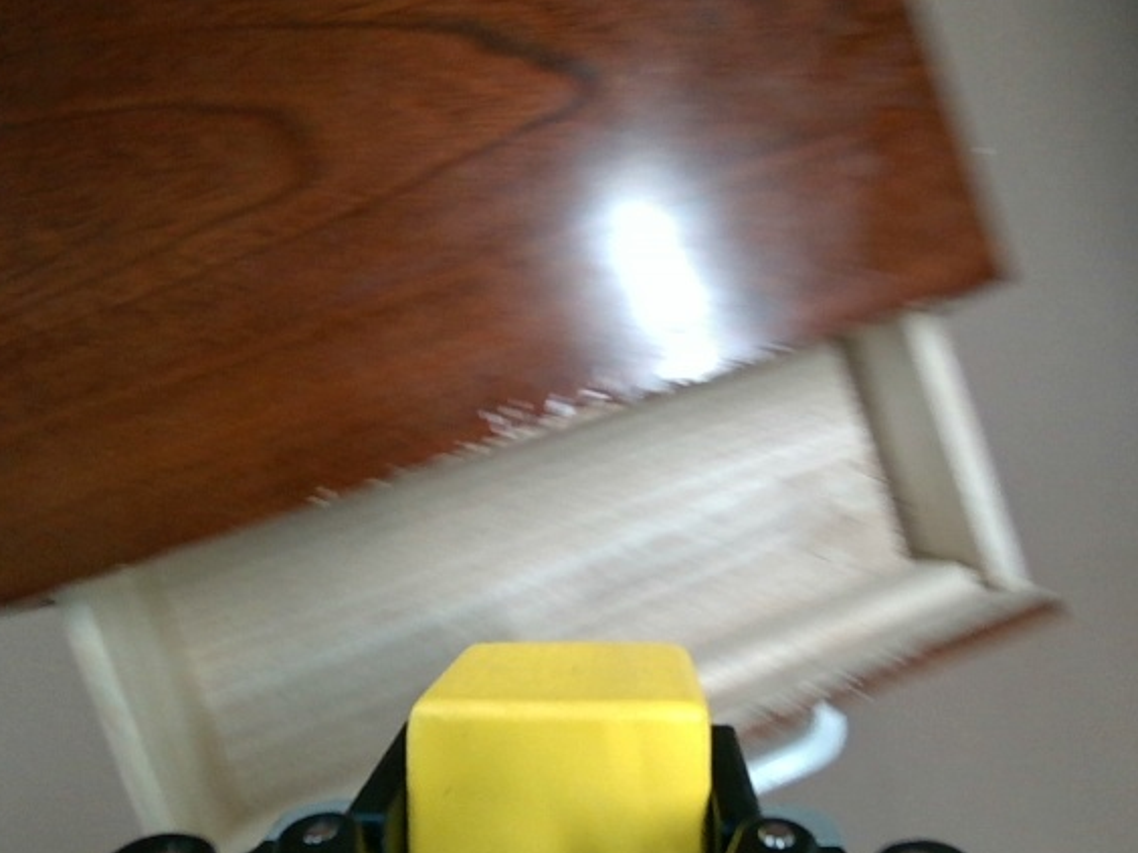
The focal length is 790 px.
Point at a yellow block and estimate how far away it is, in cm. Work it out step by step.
Location: (560, 756)
Edges: (409, 803), (706, 803)
Apparent span = 706 − 409 = 297 px
Real span ≈ 4.9 cm
Depth = focal length × real span / apparent span = 790 × 4.9 / 297 = 13.0 cm
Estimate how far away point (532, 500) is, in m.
0.329
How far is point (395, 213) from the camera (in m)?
0.235
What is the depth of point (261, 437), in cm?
23.0
